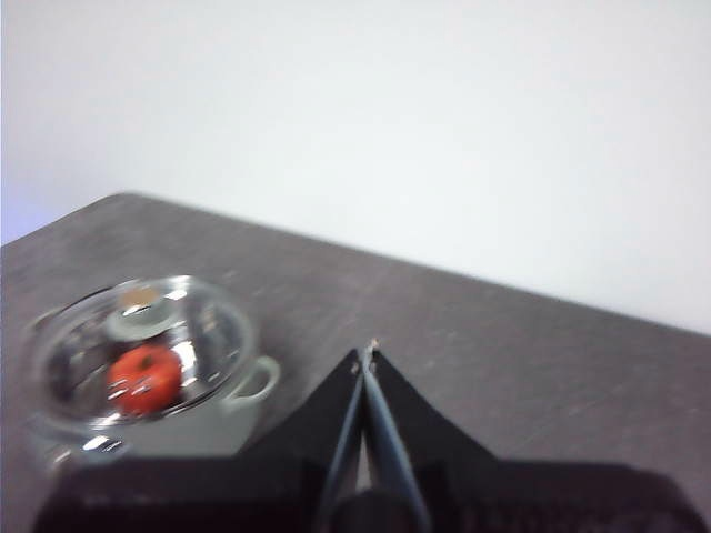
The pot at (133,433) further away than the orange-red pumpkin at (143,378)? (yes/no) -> No
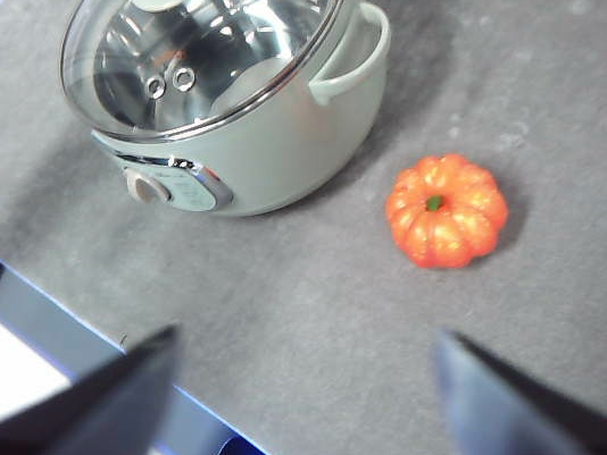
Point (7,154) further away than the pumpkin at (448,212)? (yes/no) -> Yes
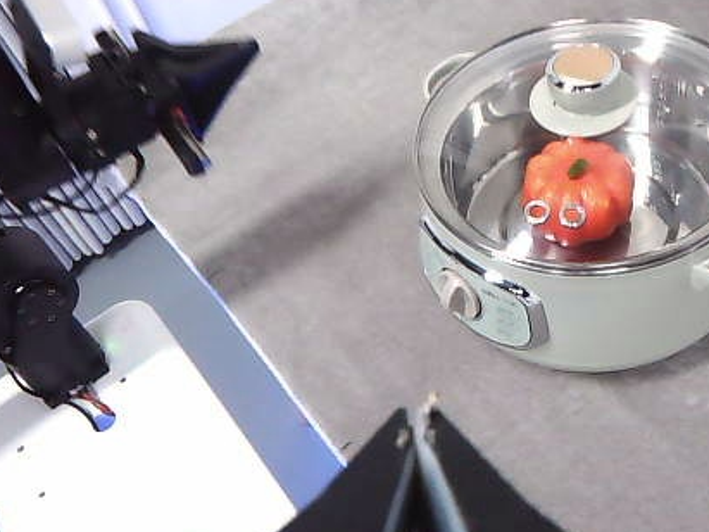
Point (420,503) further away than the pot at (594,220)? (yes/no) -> No
